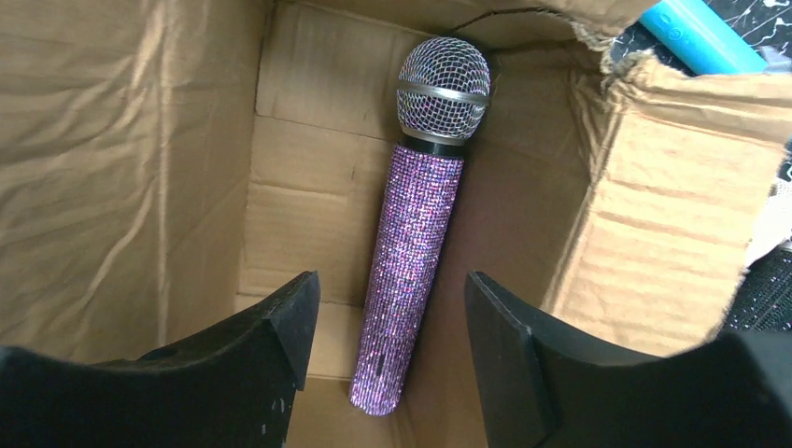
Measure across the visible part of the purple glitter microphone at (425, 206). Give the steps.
Real size ≈ 23.7 cm
Edges: (394, 409), (451, 38)
Size in pixels = √((451 − 394)² + (409 − 38)²) = 375 px
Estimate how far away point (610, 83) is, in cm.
13.3
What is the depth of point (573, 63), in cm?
15.3
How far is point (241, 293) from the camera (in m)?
0.282
